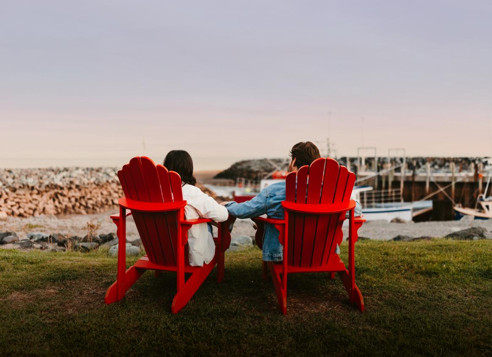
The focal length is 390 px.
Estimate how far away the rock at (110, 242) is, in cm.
807.0
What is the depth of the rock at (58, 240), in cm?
840.6
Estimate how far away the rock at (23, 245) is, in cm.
744.9
